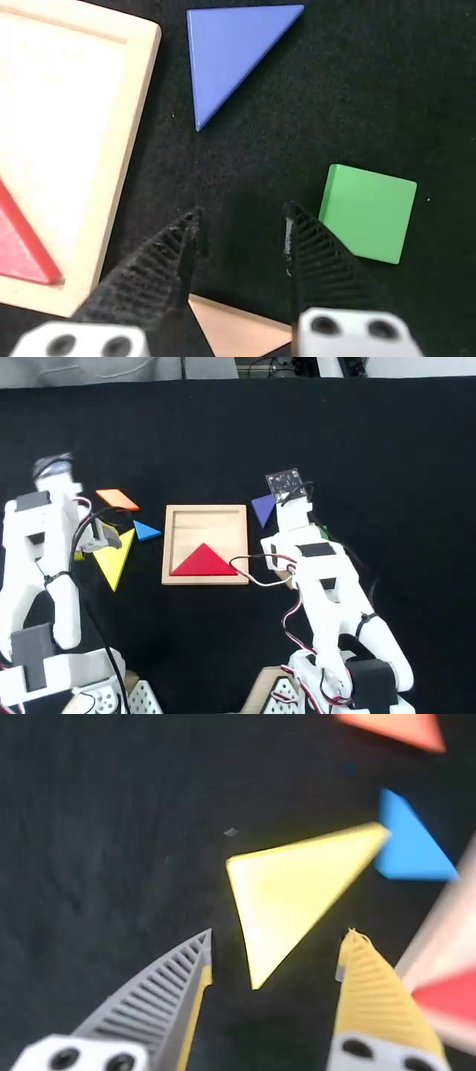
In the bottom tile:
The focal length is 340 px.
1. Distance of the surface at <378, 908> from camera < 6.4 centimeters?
no
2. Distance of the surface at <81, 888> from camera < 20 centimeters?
yes
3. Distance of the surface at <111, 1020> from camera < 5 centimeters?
no
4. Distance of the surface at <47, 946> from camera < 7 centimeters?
no
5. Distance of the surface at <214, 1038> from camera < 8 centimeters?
no
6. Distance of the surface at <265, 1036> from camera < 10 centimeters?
no
